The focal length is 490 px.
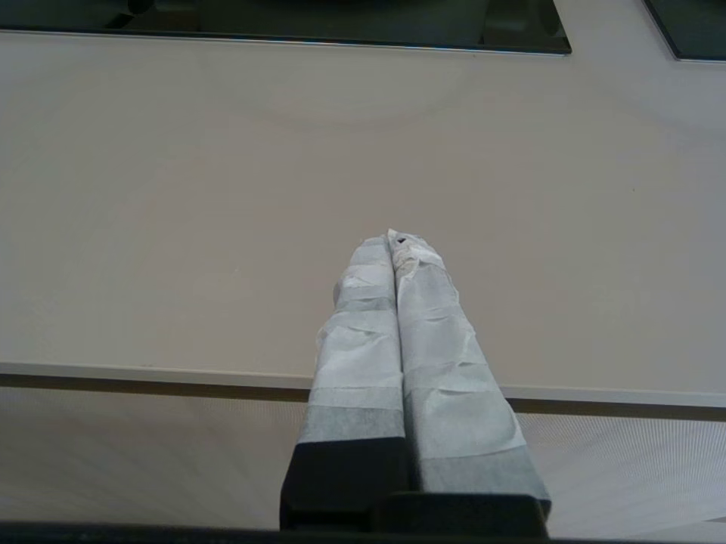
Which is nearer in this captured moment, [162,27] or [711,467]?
[711,467]

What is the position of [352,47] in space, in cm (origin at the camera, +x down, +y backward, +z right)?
(-17.1, -36.9, -0.8)

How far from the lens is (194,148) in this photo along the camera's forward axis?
0.995 feet

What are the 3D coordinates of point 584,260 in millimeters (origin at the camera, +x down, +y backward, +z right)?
(-6, -267, 121)

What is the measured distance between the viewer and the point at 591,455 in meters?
0.256

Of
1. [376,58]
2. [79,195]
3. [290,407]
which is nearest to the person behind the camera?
[290,407]

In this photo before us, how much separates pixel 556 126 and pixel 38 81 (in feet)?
1.181

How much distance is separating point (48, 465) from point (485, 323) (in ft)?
0.881

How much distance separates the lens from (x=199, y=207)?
0.909 feet

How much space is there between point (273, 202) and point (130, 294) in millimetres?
92

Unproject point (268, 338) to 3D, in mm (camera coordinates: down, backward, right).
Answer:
(32, -233, -45)

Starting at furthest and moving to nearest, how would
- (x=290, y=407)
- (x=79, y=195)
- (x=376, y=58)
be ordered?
(x=376, y=58) → (x=79, y=195) → (x=290, y=407)

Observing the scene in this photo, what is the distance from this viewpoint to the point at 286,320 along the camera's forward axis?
0.784 feet

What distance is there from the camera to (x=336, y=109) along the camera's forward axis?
328mm

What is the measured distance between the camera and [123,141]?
0.999ft

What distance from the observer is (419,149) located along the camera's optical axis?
310mm

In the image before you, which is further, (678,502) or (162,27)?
(162,27)

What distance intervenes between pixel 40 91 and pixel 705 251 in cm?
43.4

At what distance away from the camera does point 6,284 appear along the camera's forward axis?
243mm

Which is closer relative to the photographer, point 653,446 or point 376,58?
point 653,446

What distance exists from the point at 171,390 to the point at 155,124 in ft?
0.598

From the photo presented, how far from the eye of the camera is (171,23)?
1.242 feet

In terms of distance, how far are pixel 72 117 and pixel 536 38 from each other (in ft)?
1.131
